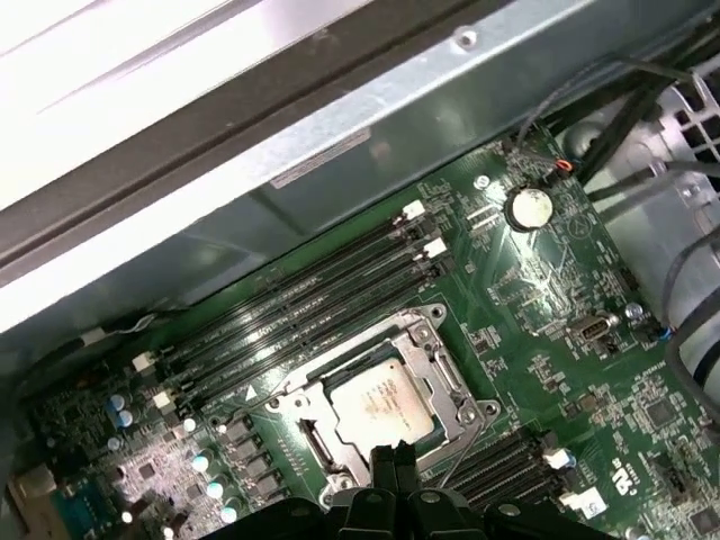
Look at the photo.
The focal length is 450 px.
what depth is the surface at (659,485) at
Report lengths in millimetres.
223 millimeters.
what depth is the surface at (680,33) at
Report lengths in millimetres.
213 millimeters.
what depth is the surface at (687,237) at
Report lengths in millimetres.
239 millimeters.
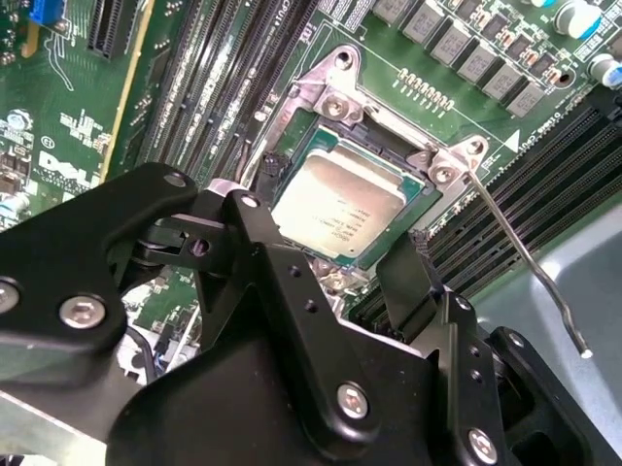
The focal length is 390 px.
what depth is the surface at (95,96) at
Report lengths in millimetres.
137 millimeters.
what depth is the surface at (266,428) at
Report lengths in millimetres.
61 millimeters.
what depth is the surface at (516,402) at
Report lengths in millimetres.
103 millimeters.
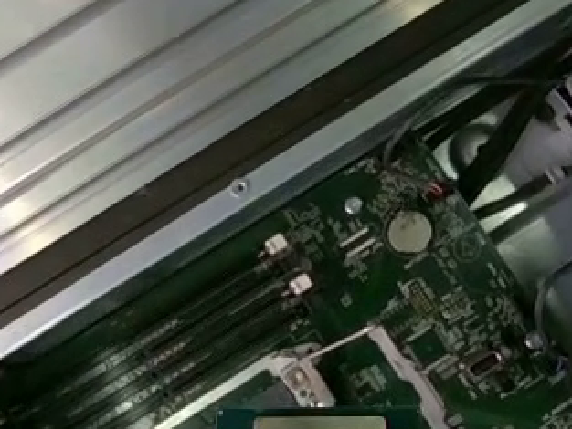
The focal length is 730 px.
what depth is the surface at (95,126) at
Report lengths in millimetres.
370 millimeters.
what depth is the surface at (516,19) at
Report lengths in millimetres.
191 millimeters.
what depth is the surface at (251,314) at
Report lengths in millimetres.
329 millimeters.
